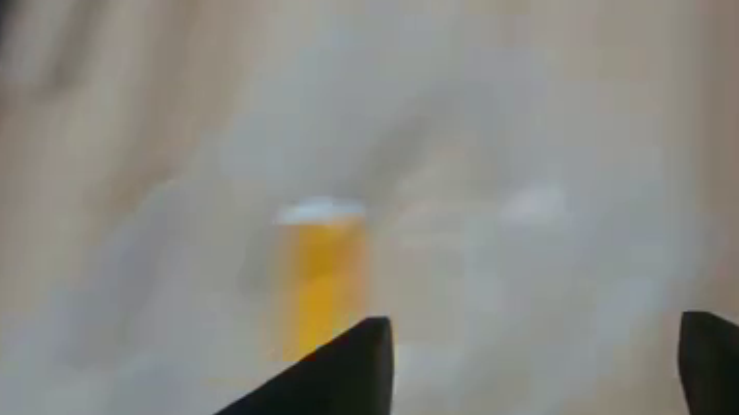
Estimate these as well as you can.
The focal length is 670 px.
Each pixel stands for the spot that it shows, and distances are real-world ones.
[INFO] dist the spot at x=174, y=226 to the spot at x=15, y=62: 11.4 cm
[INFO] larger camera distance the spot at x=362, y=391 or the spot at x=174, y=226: the spot at x=174, y=226
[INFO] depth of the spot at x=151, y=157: 30.7 cm
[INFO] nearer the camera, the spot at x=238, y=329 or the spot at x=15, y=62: the spot at x=238, y=329
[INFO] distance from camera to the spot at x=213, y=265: 28.8 cm
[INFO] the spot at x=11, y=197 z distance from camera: 31.4 cm
